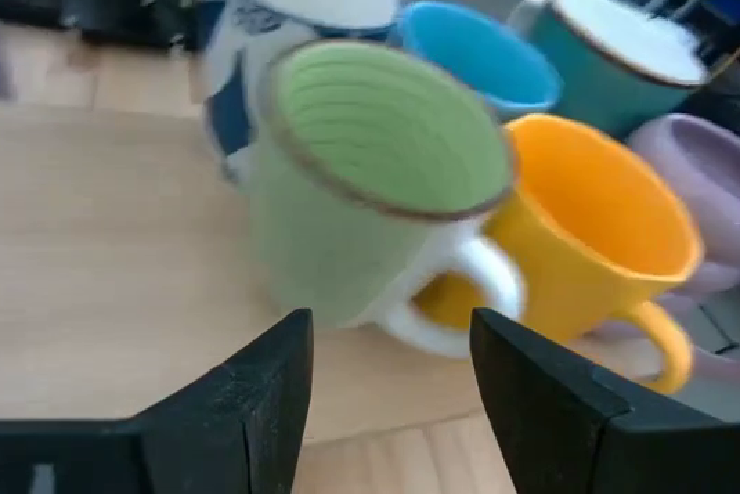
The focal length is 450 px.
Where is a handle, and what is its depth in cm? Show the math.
Pixel: (649, 316)
Endpoints: (649, 302), (676, 390)
Size in pixels = √((676 - 649)² + (390 - 302)²) = 92 px
Actual size ≈ 3.3 cm
Depth = focal length · actual size / size in pixels = 450 · 3.3 / 92 = 16.1 cm
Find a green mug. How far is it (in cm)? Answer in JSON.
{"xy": [381, 177], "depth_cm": 17.2}
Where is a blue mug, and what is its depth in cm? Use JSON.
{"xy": [446, 32], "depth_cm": 25.2}
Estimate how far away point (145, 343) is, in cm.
18.6
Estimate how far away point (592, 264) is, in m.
0.150
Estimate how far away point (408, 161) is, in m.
0.169
